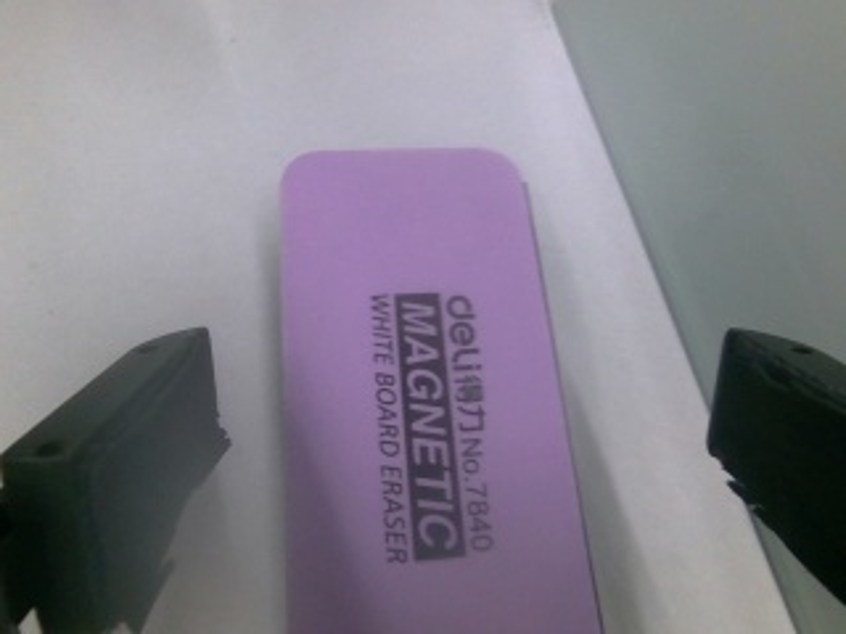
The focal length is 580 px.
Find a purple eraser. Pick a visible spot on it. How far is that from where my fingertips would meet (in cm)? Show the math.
Where the fingertips would meet: pixel (456, 360), depth ≈ 11.2 cm
Purple eraser: pixel (437, 542), depth ≈ 9.3 cm
Forward = object depth - fingertip depth = 9.3 - 11.2 = -1.9 cm
Right of the fingertips ≈ -0.5 cm
Down from the fingertips ≈ 2.8 cm
Total distance = √(forward² + right² + down²) = √((-1.9)² + (-0.5)² + 2.8²) = 3.4 cm
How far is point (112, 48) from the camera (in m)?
0.152
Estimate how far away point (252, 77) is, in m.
0.153
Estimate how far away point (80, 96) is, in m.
0.146
